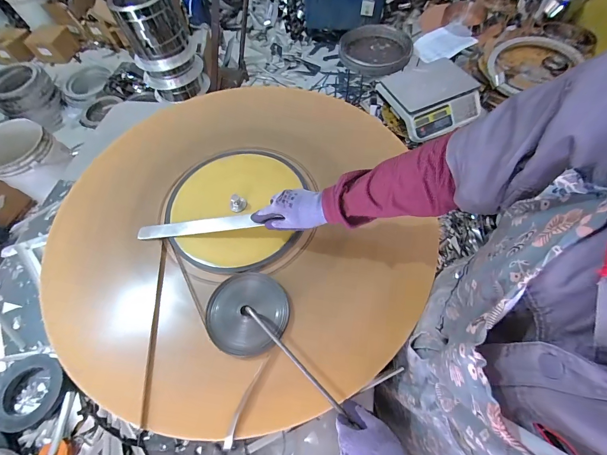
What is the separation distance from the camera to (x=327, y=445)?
1.527 feet

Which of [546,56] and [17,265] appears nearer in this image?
[17,265]

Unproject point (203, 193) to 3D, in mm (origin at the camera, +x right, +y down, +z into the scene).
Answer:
(-219, -73, 634)

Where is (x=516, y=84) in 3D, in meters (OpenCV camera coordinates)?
(0.892, -0.599, 1.220)

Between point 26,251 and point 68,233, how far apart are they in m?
0.164

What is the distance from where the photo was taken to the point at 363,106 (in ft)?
6.594

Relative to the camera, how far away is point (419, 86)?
1.185 meters

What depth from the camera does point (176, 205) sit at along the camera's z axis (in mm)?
617

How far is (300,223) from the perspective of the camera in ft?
1.643

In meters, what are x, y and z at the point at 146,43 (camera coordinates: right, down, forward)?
(-0.689, -0.807, 1.278)

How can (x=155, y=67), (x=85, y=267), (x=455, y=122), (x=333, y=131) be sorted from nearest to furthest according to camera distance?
(x=85, y=267), (x=333, y=131), (x=455, y=122), (x=155, y=67)

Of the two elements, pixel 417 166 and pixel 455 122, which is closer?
pixel 417 166

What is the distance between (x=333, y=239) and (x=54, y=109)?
2.481 m

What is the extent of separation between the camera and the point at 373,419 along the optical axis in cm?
36.3

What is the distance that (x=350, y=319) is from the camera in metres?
0.531

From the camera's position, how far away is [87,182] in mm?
640

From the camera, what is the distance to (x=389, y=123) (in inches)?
49.75

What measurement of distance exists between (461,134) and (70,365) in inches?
28.37

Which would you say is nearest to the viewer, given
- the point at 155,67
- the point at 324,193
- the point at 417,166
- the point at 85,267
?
the point at 417,166

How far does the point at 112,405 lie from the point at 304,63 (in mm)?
2427

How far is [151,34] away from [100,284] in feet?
3.807

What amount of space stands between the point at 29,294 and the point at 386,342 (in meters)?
0.753

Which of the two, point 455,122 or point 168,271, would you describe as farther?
point 455,122
